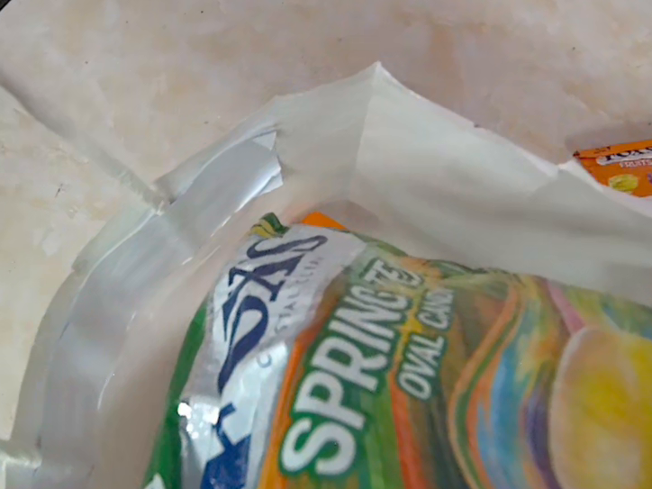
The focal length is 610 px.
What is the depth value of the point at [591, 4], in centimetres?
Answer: about 50.0 centimetres
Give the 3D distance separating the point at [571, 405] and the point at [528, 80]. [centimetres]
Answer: about 42.4 centimetres
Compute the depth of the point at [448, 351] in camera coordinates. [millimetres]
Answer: about 99 millimetres
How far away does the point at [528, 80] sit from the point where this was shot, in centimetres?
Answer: about 47.9 centimetres
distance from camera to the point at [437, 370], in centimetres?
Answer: about 9.6 centimetres
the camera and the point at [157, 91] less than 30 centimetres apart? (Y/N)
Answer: N
